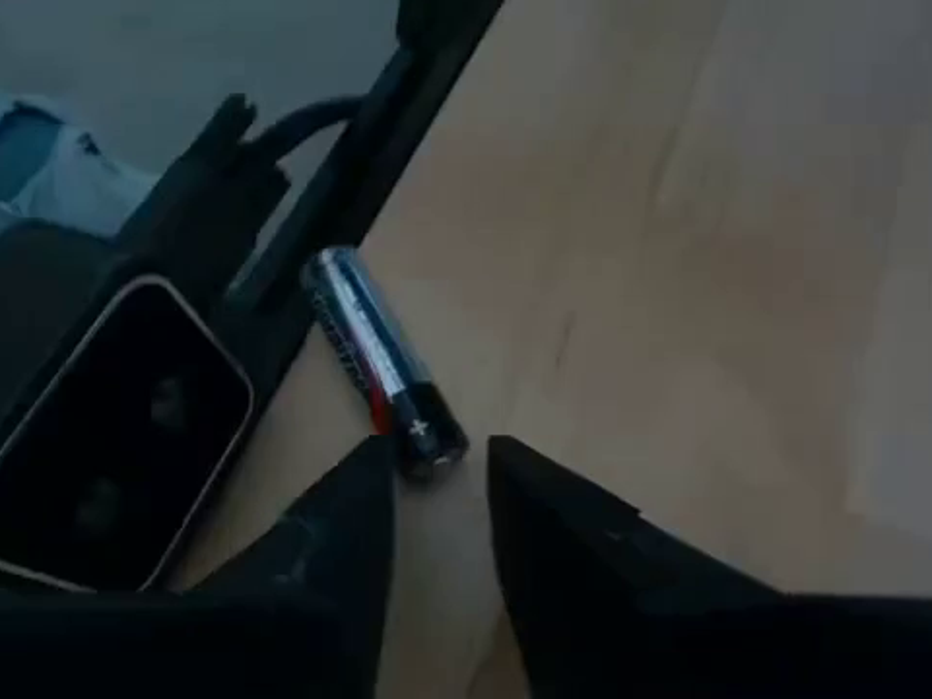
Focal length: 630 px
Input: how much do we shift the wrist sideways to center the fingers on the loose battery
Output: left by 0.009 m
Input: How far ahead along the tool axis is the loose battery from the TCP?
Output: 0.017 m
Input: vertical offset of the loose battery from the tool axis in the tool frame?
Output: up by 0.011 m
